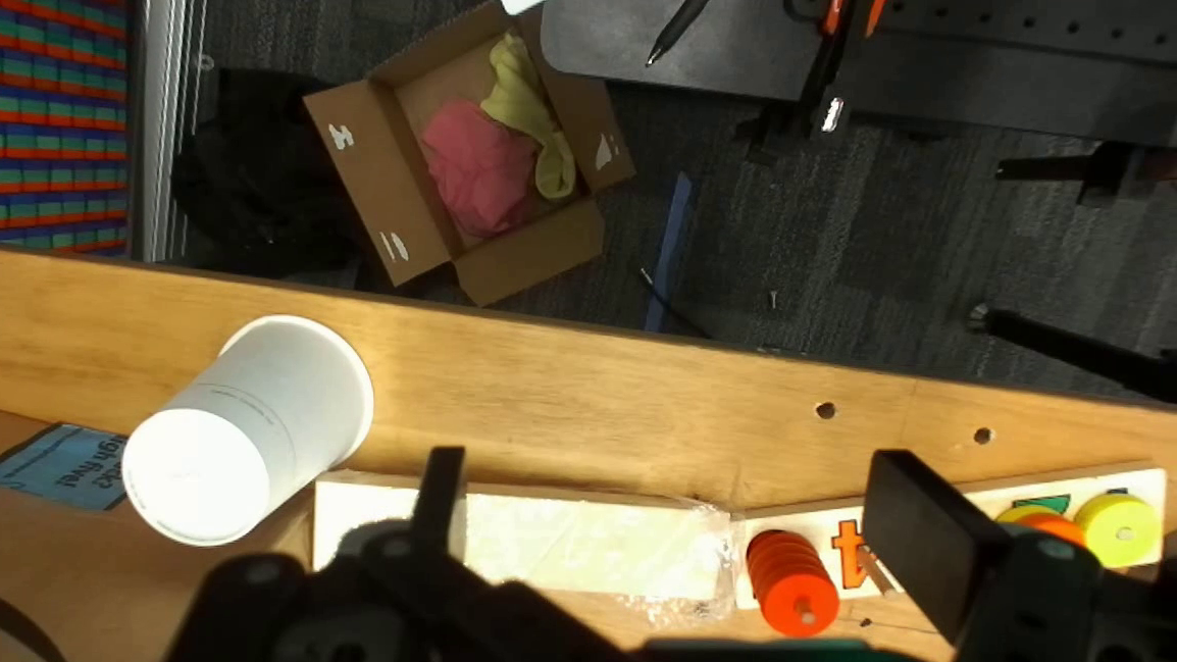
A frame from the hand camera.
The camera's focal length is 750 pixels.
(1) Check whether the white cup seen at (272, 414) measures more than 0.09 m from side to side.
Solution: nope
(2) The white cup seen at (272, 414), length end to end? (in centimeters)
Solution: 12.9 cm
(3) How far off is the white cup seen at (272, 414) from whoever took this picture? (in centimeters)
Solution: 31.4 cm
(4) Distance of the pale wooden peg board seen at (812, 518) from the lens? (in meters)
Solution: 0.392 m
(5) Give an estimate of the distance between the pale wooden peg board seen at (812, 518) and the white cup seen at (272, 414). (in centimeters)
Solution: 27.4 cm
